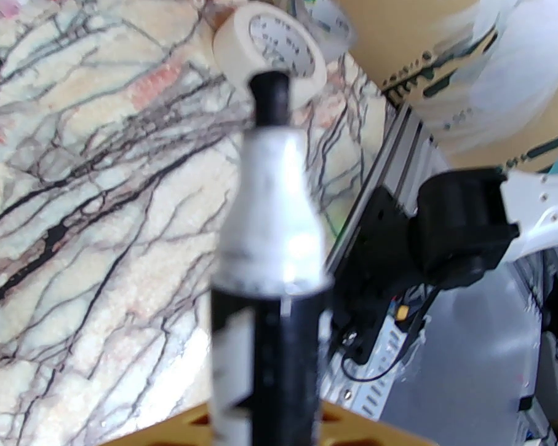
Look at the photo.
Tell me if the surface at 99,322 is beyond 110 millimetres from the camera.
=> Yes
For this image, determine the depth of the black pen near 268,288. (in millimeters) No need to be exact. Spell it out.
=> Forty-four millimetres
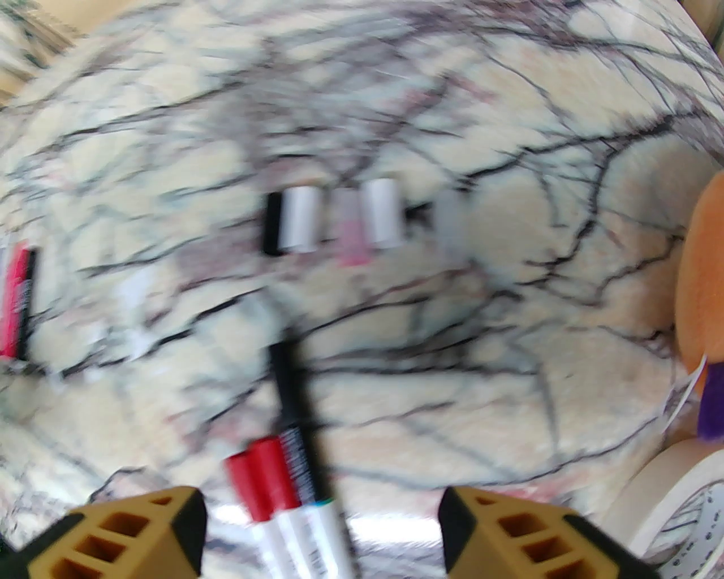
Tell me if the surface at 448,241 is beyond 300 millimetres from the camera.
=> No
For this image, determine the depth of the surface at 461,70. (in millimeters) No need to be exact. Spell it out.
=> One hundred eighty-two millimetres
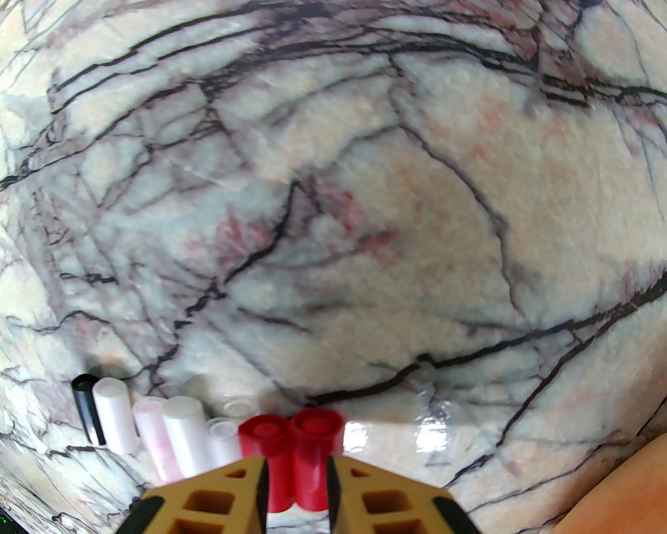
Tell me if the red pen cap near 315,448 is beyond 48 millimetres from the camera.
=> Yes
For this image, determine the depth of the surface at 467,61. (in millimeters) No need to be exact. Spell it out.
=> Eighty-one millimetres
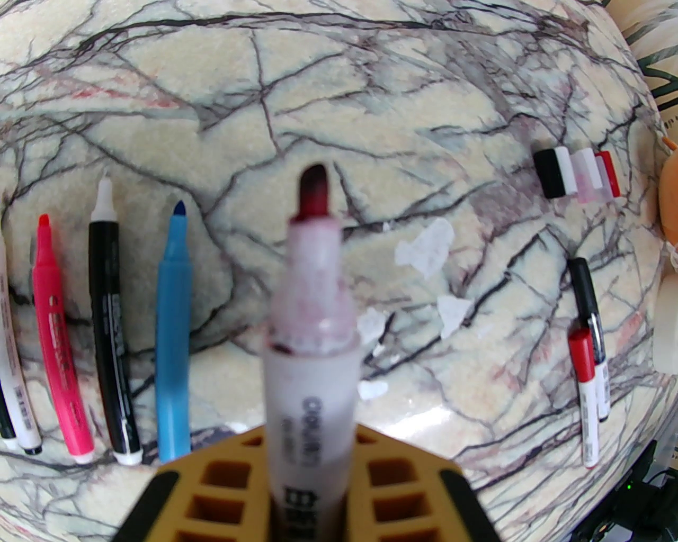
Tell me if the held marker near 310,339 is beyond 30 millimetres from the camera.
=> Yes
For this image, determine the depth of the pink pen near 55,339. (in millimeters) No need to be exact. Spell it out.
=> One hundred twenty-five millimetres
